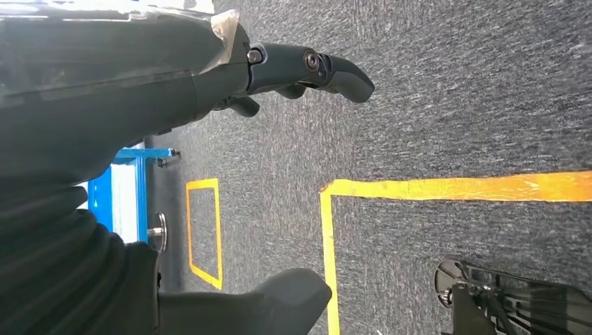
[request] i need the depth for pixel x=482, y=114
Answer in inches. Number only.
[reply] 19.6
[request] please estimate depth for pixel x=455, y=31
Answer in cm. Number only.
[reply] 52.6
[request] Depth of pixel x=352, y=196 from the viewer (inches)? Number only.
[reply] 27.2
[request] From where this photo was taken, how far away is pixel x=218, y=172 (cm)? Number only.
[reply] 113.2
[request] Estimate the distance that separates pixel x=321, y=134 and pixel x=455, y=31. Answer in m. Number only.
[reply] 0.355
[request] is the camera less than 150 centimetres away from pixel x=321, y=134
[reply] Yes
